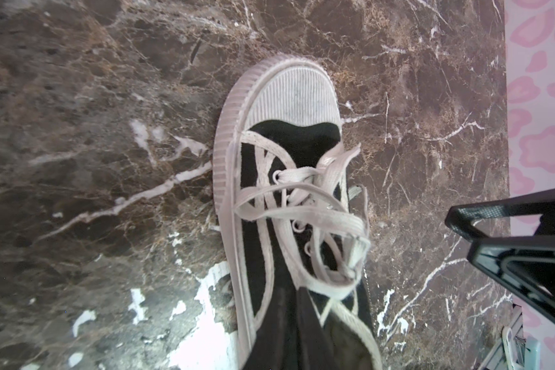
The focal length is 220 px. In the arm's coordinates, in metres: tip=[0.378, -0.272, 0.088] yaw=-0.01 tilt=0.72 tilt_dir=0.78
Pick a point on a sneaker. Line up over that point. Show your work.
Sneaker: at (261, 155)
Going straight down, the gripper lands at: (257, 275)
Error right in the picture ≈ 0.005 m
Error up in the picture ≈ 0.063 m
Picture right, in the arm's axes = (cos(yaw), sin(yaw)) = (cos(-0.01), sin(-0.01)) = (1.000, -0.010)
Picture up, in the arm's axes = (-sin(yaw), cos(yaw)) = (0.010, 1.000)
Move = error right × picture right + error up × picture up = 0.005 × (1.000, -0.010) + 0.063 × (0.010, 1.000) = (0.006, 0.063) m
New position = tip + move = (0.378, -0.272) + (0.006, 0.063) = (0.384, -0.209) m
Length of the move = √(0.006² + 0.063²) = 0.063 m
Lined up already (within 0.02 m)? 0.063 ≥ 0.02, so no
